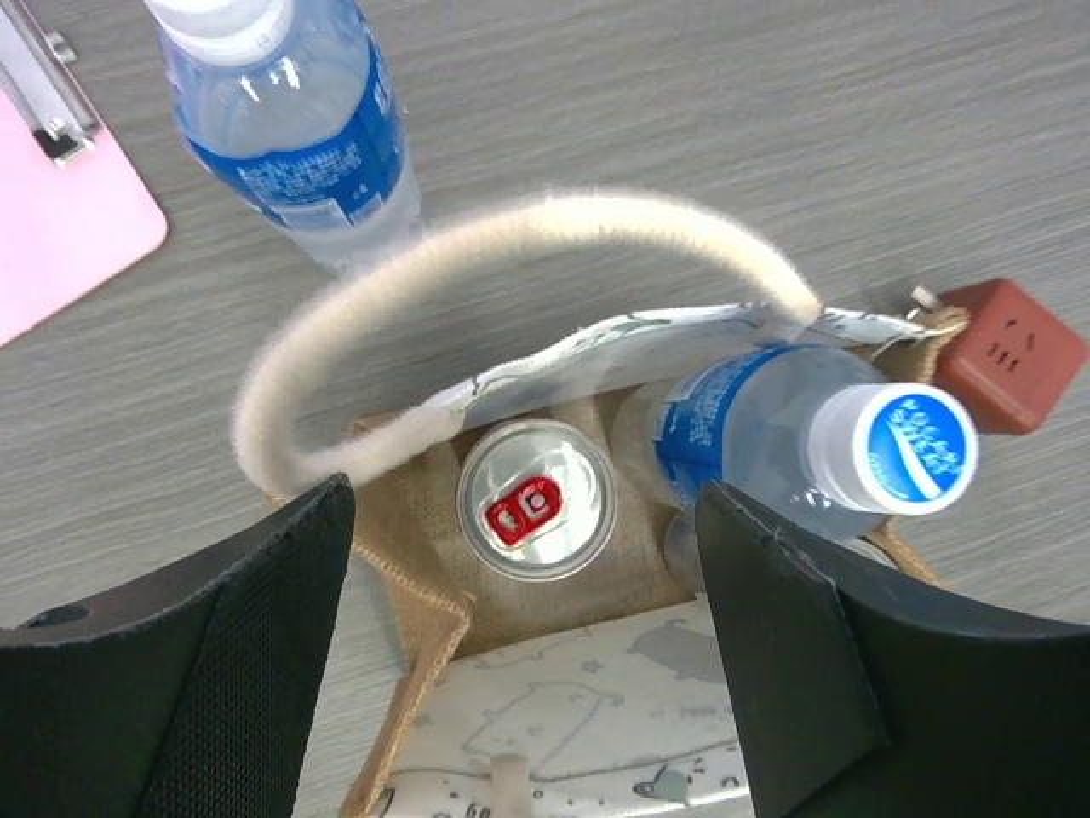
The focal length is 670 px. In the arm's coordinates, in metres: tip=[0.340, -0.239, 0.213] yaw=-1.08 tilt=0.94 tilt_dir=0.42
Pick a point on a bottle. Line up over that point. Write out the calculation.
Bottle: pixel (285, 109)
Going straight down, the gripper lands at: (515, 482)
Offset right in the picture: about -0.061 m
Offset up in the picture: about 0.097 m
Picture right, in the arm's axes = (cos(yaw), sin(yaw)) = (cos(-1.08), sin(-1.08)) = (0.471, -0.882)
Picture up, in the arm's axes = (-sin(yaw), cos(yaw)) = (0.882, 0.471)
Move = offset right * picture right + offset up * picture up = -0.061 * (0.471, -0.882) + 0.097 * (0.882, 0.471) = (0.057, 0.099) m
Target = tip + move = (0.340, -0.239) + (0.057, 0.099) = (0.397, -0.140) m
Length of the move = sqrt(0.057^2 + 0.099^2) = 0.114 m
Lined up to begin with (within 0.02 m)? 0.114 >= 0.02, so no
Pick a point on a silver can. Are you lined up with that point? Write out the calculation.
Silver can: pixel (539, 481)
Going straight down, the gripper lands at: (515, 482)
Offset right in the picture: about 0.008 m
Offset up in the picture: about 0.000 m
Picture right, in the arm's axes = (cos(yaw), sin(yaw)) = (cos(-1.08), sin(-1.08)) = (0.471, -0.882)
Picture up, in the arm's axes = (-sin(yaw), cos(yaw)) = (0.882, 0.471)
Move = offset right * picture right + offset up * picture up = 0.008 * (0.471, -0.882) + 0.000 * (0.882, 0.471) = (0.004, -0.007) m
Target = tip + move = (0.340, -0.239) + (0.004, -0.007) = (0.344, -0.246) m
Length of the move = sqrt(0.004^2 + (-0.007)^2) = 0.008 m
Lined up (within 0.02 m)? 0.008 < 0.02, so yes
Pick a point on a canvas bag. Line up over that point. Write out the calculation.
Canvas bag: pixel (455, 609)
Going straight down, the gripper lands at: (515, 482)
Offset right in the picture: about -0.018 m
Offset up in the picture: about -0.036 m
Picture right, in the arm's axes = (cos(yaw), sin(yaw)) = (cos(-1.08), sin(-1.08)) = (0.471, -0.882)
Picture up, in the arm's axes = (-sin(yaw), cos(yaw)) = (0.882, 0.471)
Move = offset right * picture right + offset up * picture up = -0.018 * (0.471, -0.882) + (-0.036) * (0.882, 0.471) = (-0.040, -0.001) m
Target = tip + move = (0.340, -0.239) + (-0.040, -0.001) = (0.300, -0.240) m
Length of the move = sqrt((-0.040)^2 + (-0.001)^2) = 0.040 m
Lined up to begin with (within 0.02 m)? 0.040 >= 0.02, so no
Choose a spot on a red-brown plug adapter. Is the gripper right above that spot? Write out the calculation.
Red-brown plug adapter: pixel (1009, 367)
Going straight down, the gripper lands at: (515, 482)
Offset right in the picture: about 0.237 m
Offset up in the picture: about 0.048 m
Picture right, in the arm's axes = (cos(yaw), sin(yaw)) = (cos(-1.08), sin(-1.08)) = (0.471, -0.882)
Picture up, in the arm's axes = (-sin(yaw), cos(yaw)) = (0.882, 0.471)
Move = offset right * picture right + offset up * picture up = 0.237 * (0.471, -0.882) + 0.048 * (0.882, 0.471) = (0.154, -0.186) m
Target = tip + move = (0.340, -0.239) + (0.154, -0.186) = (0.494, -0.425) m
Length of the move = sqrt(0.154^2 + (-0.186)^2) = 0.241 m
Lined up (within 0.02 m)? 0.241 >= 0.02, so no
